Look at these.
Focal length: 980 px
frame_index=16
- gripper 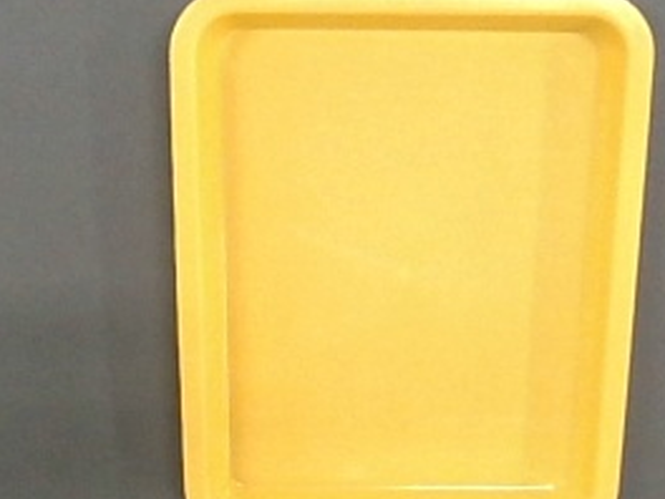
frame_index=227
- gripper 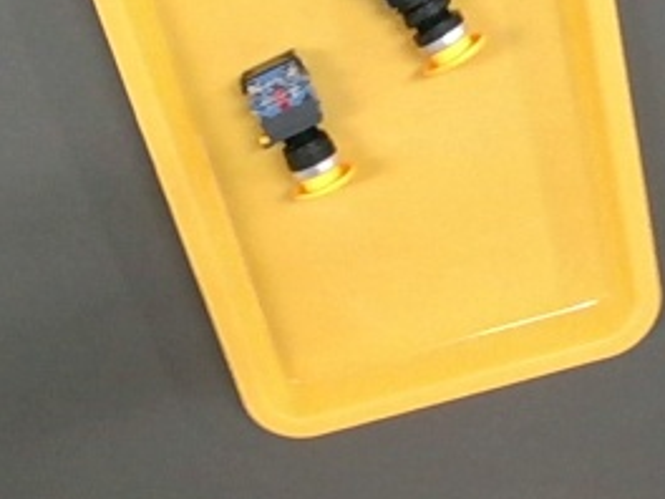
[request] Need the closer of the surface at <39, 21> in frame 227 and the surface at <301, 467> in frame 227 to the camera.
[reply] The closer one is the surface at <39, 21> in frame 227.
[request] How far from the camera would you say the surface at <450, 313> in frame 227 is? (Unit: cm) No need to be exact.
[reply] Close to 62 cm.
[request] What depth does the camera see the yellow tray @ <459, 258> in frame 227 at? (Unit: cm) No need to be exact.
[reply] Around 61 cm.
